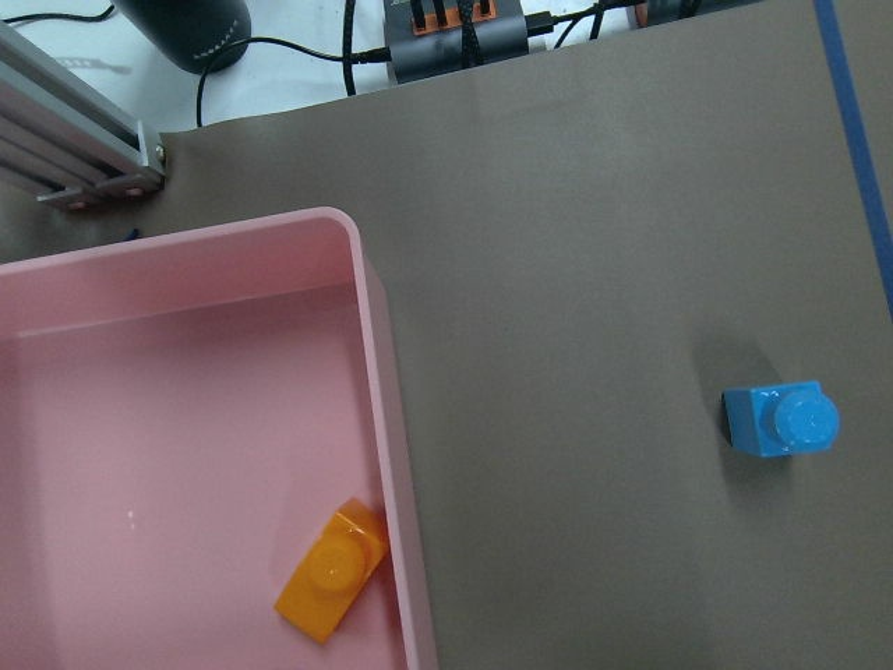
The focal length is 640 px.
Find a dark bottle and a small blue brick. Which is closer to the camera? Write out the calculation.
Dark bottle: at (190, 28), depth ≈ 43.8 cm
Small blue brick: at (786, 419), depth ≈ 27.7 cm
Compare the depths: 27.7 < 43.8
Closer to the camera: small blue brick
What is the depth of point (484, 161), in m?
0.355
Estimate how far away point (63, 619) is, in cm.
34.9
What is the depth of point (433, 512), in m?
0.339
